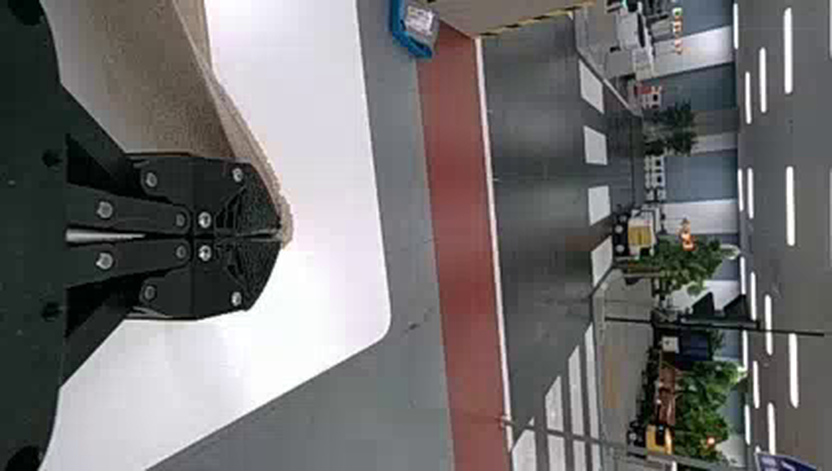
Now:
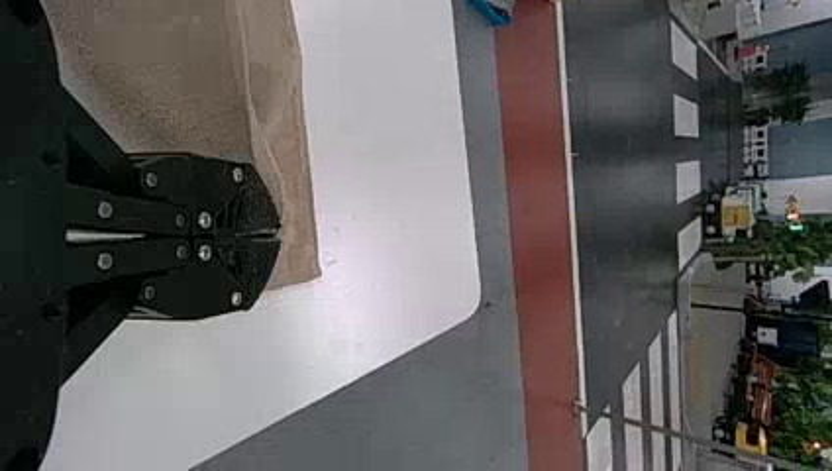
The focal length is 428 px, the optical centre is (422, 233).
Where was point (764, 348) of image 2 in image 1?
[667, 355]
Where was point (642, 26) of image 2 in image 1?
[553, 64]
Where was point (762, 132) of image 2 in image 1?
[659, 161]
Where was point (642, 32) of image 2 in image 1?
[553, 69]
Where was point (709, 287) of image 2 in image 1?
[620, 301]
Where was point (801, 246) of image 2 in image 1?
[693, 262]
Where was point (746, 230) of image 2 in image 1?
[649, 249]
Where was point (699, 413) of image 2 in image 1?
[615, 419]
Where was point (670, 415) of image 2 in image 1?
[589, 423]
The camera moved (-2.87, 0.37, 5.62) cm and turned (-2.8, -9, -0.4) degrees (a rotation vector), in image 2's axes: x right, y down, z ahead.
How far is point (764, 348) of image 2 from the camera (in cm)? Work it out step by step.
Same point in image 1: (667, 355)
Lens distortion: small
Without the rotation = (667, 355) rotated by (2.8, 9, 0.4) degrees = (761, 347)
Disparity in x = 761 - 764 = -3 px, too small to triangulate
Estimated depth ≈ 1156.6 cm
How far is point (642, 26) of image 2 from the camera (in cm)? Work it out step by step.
Same point in image 1: (553, 64)
Lens distortion: small
Without the rotation = (553, 64) rotated by (2.8, 9, 0.4) degrees = (636, 29)
Disparity in x = 636 - 642 = -6 px, too small to triangulate
Estimated depth ≈ 445.6 cm
